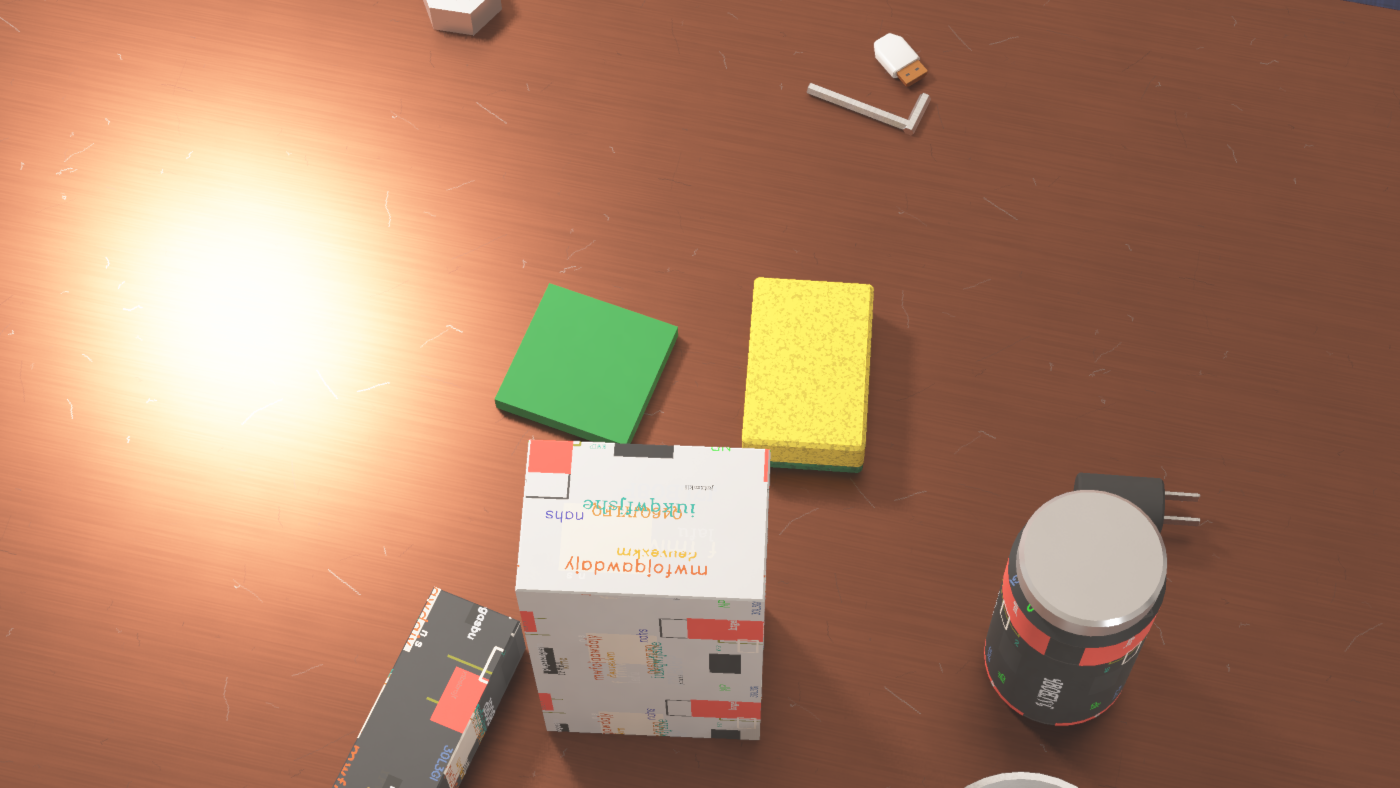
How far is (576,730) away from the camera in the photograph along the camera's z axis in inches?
42.76

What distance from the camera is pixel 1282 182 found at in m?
1.21

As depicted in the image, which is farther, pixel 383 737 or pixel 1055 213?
pixel 1055 213

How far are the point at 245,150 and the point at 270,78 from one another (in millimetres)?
46

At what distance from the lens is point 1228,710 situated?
109.0 centimetres

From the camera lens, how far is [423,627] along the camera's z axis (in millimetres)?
1073

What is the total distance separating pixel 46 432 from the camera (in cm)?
116.0

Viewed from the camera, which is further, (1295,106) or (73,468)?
(1295,106)

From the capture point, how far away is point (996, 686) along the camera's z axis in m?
1.08

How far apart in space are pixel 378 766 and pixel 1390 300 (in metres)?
0.55

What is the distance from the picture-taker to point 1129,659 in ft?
3.36

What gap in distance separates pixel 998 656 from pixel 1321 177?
0.33 m

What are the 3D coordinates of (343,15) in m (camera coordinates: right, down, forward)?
(-0.192, -0.204, 1.266)

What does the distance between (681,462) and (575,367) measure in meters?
0.22

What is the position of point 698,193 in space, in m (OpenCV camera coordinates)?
(-0.001, -0.104, 1.215)

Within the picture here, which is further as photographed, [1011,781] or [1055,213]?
[1055,213]

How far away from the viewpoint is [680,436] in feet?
3.79
